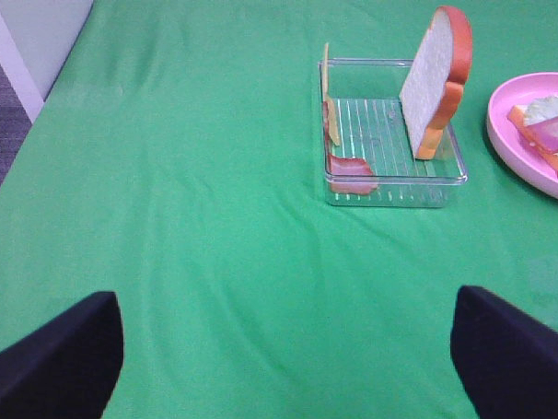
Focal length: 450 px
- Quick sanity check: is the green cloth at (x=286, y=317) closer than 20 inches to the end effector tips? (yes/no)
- yes
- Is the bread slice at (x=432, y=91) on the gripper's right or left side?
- right
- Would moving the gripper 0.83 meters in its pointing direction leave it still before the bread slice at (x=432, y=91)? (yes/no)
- no
